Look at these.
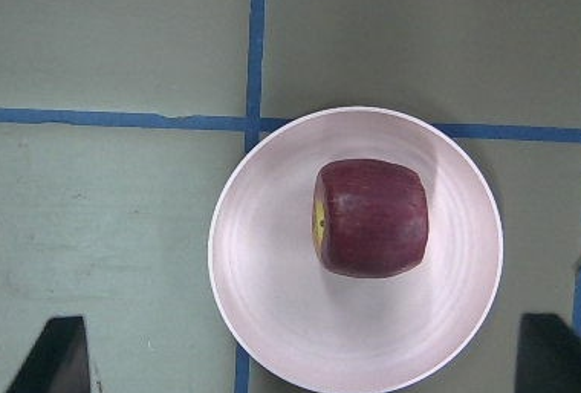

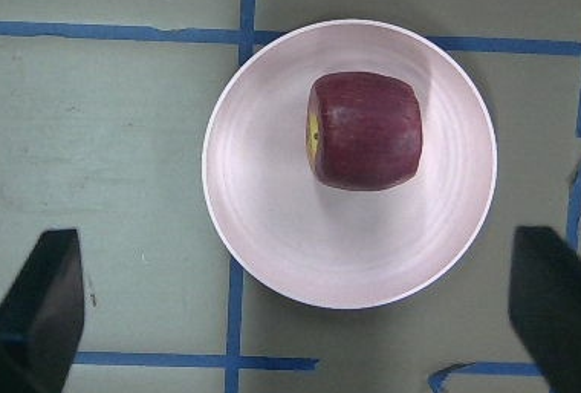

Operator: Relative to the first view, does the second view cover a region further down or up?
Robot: Down
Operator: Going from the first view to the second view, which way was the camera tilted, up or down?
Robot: Down
